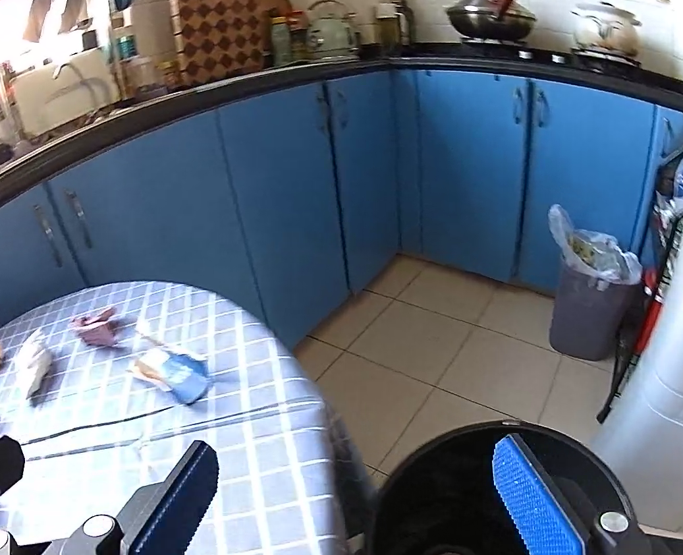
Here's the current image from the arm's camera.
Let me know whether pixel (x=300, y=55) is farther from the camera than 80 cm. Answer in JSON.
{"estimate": true}
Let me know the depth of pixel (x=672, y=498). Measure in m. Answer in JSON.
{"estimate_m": 0.528}
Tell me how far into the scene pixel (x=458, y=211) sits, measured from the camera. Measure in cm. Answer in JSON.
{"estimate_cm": 135.6}
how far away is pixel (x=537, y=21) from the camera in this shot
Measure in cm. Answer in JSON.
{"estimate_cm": 115.5}
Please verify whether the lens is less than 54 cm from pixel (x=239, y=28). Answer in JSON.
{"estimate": false}
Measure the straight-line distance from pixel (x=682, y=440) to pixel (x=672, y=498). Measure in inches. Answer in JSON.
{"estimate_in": 7.3}
